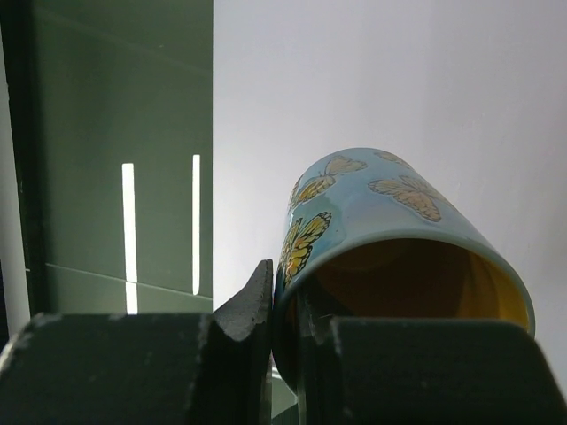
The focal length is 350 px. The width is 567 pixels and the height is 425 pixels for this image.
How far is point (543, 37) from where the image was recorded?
637 mm

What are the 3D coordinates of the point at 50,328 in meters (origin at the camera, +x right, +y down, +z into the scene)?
(-0.025, 0.012, 0.036)

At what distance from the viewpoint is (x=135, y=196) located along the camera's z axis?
142.0 cm

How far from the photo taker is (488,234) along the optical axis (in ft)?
2.330

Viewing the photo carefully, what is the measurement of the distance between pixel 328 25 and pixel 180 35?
2.254 ft

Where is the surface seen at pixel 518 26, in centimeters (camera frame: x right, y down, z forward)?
(43.7, -35.7, 64.7)

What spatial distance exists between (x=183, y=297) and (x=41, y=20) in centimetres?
126.6

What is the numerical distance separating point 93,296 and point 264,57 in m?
1.384

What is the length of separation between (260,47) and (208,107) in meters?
0.456

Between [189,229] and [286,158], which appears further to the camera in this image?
[189,229]

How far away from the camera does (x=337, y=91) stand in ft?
2.532

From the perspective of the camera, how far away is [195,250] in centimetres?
135.7

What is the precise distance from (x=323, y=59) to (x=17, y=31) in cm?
143.7

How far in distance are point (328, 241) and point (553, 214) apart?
75.4 centimetres

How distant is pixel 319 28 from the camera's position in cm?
76.6

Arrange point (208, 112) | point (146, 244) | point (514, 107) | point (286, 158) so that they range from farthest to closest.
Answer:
point (146, 244)
point (208, 112)
point (286, 158)
point (514, 107)

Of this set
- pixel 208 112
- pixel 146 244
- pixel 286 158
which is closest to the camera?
pixel 286 158

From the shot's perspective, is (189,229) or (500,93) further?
(189,229)

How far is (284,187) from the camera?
84.2cm

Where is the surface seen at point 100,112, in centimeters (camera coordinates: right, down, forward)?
(-76.1, -41.5, 139.8)

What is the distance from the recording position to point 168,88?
50.08 inches

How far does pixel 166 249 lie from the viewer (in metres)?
1.411
